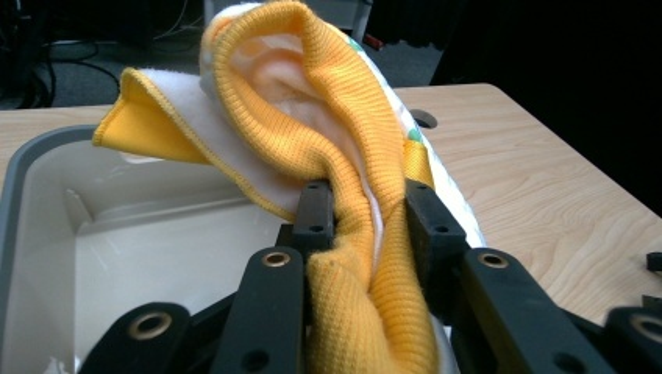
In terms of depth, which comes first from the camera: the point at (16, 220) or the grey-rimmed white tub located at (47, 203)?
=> That's the point at (16, 220).
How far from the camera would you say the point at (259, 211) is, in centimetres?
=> 33.3 centimetres from the camera.
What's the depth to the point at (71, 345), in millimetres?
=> Roughly 222 millimetres from the viewpoint.
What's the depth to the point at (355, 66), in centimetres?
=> 10.3 centimetres, roughly.
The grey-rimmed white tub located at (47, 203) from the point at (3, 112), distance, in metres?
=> I get 0.190 metres.
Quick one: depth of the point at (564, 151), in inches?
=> Approximately 22.0 inches.
